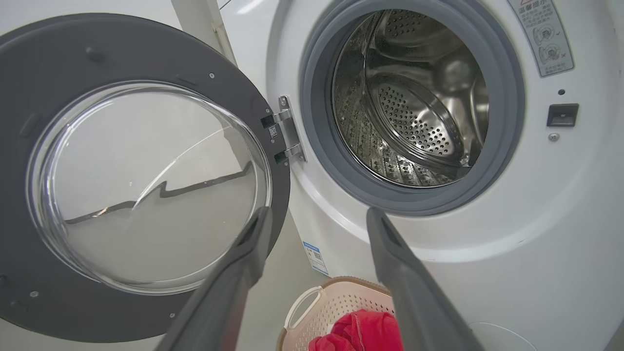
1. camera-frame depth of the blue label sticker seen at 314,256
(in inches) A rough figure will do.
around 25 inches
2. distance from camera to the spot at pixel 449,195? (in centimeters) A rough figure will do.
around 32 centimeters
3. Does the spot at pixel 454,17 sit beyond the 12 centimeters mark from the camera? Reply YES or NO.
YES
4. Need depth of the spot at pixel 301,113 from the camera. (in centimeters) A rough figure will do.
around 43 centimeters
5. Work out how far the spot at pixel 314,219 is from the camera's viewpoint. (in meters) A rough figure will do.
around 0.55 meters
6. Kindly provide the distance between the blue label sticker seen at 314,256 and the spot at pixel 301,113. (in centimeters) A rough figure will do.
around 39 centimeters
